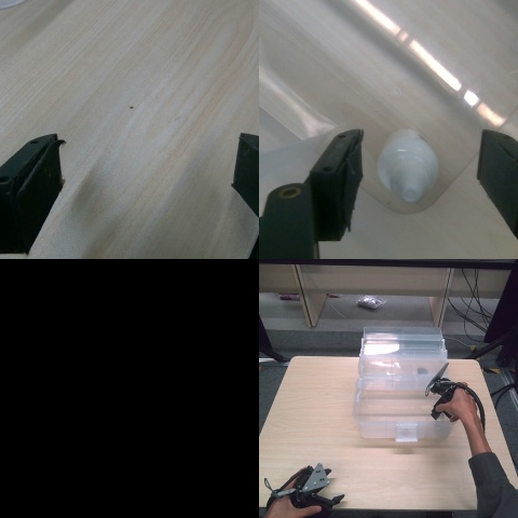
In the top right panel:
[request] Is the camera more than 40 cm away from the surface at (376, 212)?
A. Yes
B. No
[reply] B
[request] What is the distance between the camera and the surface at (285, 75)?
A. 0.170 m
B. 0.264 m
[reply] A
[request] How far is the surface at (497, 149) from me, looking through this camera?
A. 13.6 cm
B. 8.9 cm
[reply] B
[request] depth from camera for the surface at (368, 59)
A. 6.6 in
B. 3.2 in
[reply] A
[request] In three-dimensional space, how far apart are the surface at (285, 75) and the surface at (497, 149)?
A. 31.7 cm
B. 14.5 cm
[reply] B
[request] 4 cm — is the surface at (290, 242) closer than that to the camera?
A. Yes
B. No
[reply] B
